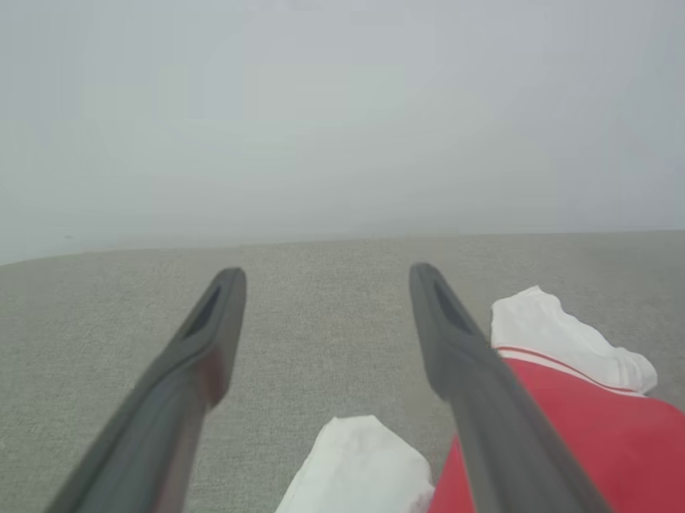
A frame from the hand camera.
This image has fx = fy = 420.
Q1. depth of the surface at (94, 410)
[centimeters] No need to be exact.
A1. ~28 centimeters

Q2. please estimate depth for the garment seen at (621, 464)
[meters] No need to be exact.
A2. ~0.21 meters

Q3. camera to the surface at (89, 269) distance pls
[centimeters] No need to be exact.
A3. ~45 centimeters

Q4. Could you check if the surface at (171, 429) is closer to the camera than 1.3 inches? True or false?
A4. false

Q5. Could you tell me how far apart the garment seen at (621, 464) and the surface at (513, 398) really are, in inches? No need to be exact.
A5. ~8 inches

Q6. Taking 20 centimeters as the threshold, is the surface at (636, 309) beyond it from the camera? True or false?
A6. true

